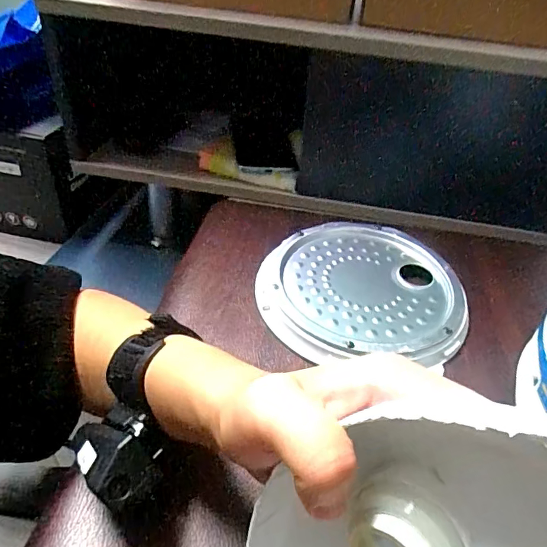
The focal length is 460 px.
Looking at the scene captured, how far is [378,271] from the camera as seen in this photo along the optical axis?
0.459 metres

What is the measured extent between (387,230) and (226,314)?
20.2 cm

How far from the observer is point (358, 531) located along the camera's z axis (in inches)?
6.45

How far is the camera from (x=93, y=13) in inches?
19.06

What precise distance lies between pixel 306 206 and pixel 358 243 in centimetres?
10.5

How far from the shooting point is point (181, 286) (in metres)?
0.451

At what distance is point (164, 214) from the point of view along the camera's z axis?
62.3cm

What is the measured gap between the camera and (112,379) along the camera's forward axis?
27.5 cm

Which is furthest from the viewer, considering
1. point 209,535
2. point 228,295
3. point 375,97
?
point 375,97

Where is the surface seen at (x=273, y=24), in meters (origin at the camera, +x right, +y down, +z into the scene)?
(0.000, -0.251, 0.450)

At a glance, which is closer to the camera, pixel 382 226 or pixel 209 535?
pixel 209 535

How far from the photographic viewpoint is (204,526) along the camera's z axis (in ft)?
0.938

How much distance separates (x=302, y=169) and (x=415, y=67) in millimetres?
165

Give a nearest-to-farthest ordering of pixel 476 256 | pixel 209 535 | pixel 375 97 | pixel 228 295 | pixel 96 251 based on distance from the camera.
1. pixel 209 535
2. pixel 228 295
3. pixel 375 97
4. pixel 476 256
5. pixel 96 251

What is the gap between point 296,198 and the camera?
565mm

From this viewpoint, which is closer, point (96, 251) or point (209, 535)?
point (209, 535)

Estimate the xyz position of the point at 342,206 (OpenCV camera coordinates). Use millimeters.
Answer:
(86, -83, 560)

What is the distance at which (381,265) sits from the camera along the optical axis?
46.6 centimetres

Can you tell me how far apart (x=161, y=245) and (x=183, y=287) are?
0.229m

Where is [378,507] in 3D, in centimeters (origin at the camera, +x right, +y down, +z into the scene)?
(3.7, 8.2, 16.5)

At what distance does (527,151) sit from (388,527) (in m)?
0.473

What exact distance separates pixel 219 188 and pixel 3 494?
37.3cm
